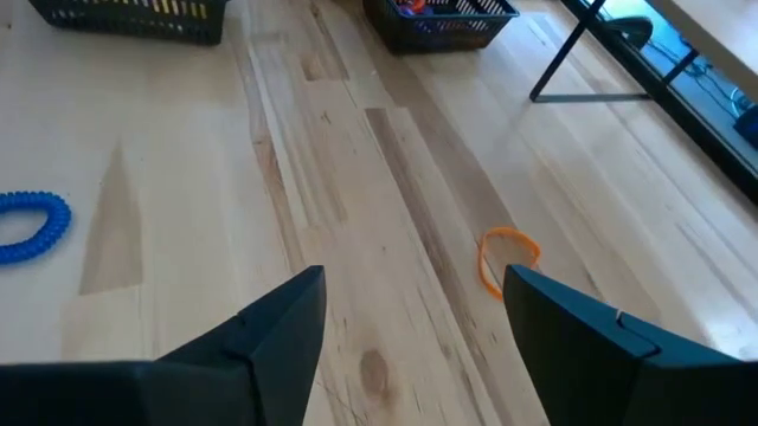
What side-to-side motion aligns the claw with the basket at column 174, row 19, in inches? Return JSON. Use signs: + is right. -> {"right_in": -7.4}
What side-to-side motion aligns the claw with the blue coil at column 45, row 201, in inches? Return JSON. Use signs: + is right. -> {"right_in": -8.5}
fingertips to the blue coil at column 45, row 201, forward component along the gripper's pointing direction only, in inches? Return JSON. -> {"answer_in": 4.7}
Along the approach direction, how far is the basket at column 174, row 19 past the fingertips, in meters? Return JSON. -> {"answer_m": 0.257}
